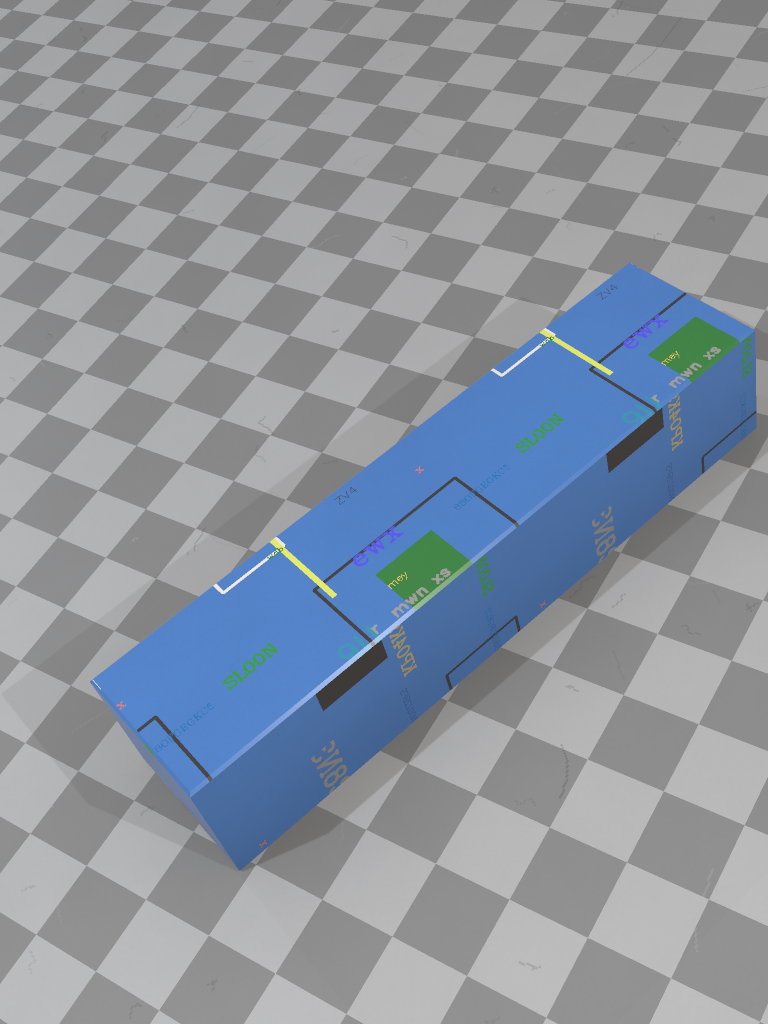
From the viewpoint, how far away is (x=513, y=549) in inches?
13.23

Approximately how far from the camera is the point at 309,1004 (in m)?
0.308

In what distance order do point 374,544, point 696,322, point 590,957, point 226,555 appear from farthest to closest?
point 226,555, point 696,322, point 374,544, point 590,957

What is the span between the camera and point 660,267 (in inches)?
17.15

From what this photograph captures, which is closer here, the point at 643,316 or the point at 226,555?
the point at 643,316

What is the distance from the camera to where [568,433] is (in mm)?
347

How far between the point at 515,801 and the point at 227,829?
0.069 metres

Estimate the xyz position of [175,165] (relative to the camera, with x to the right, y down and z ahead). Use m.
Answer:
(-0.080, -0.134, 0.530)

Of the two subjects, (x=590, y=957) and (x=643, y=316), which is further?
(x=643, y=316)

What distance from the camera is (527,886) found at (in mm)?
315

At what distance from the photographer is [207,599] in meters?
0.337

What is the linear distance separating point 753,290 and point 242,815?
225 mm

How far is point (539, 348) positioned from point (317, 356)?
0.099m

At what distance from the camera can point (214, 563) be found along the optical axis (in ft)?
1.302

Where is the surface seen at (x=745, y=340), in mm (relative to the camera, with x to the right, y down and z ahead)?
(94, -44, 356)

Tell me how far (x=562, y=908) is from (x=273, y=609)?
0.096 metres

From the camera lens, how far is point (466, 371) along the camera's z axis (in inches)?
16.72
